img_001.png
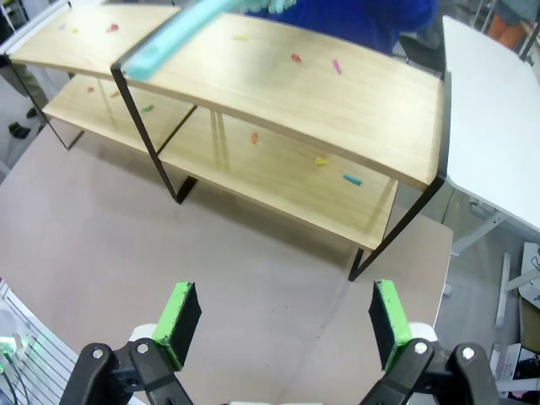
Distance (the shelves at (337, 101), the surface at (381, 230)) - 22 cm
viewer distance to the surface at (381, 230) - 45 cm
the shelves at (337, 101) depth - 32 cm
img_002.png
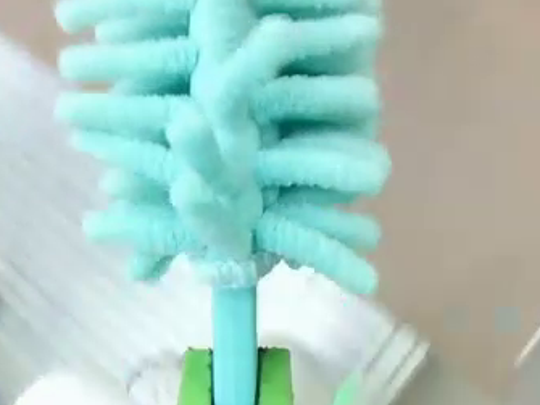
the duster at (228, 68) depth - 10 cm
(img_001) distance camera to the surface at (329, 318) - 54 cm
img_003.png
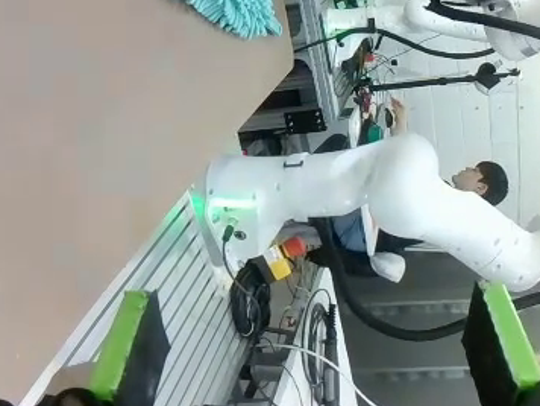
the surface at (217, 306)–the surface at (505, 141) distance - 291 cm
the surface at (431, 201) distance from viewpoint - 83 cm
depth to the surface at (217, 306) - 99 cm
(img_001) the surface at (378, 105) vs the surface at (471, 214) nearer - The surface at (378, 105)
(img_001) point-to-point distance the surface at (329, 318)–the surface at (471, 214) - 150 cm
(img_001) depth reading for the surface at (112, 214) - 63 cm
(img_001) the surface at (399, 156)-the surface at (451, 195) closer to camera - The surface at (399, 156)
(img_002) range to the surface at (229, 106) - 10 cm
